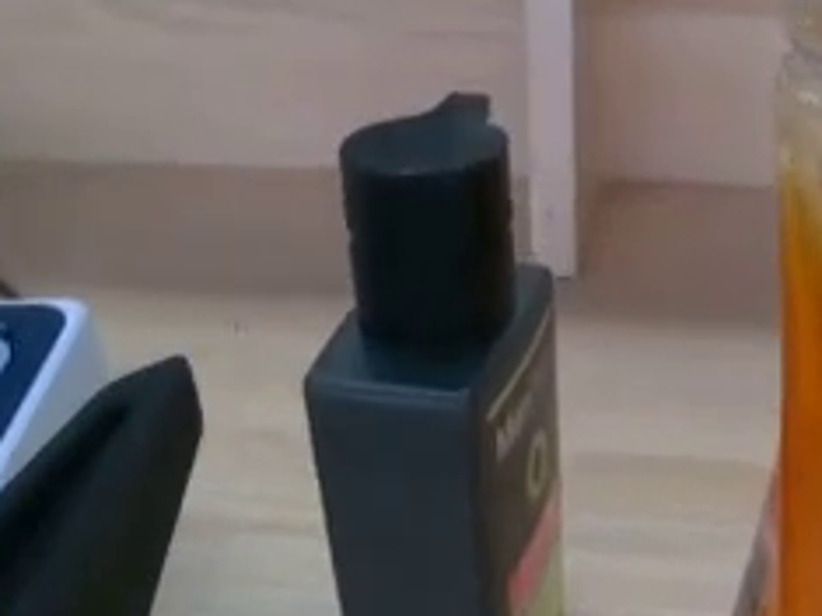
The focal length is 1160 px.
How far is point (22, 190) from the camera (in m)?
0.564
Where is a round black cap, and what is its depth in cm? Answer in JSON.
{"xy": [417, 162], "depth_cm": 20.4}
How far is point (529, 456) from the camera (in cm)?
24.5
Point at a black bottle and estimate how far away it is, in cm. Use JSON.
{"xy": [435, 369], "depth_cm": 21.7}
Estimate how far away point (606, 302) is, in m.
0.443
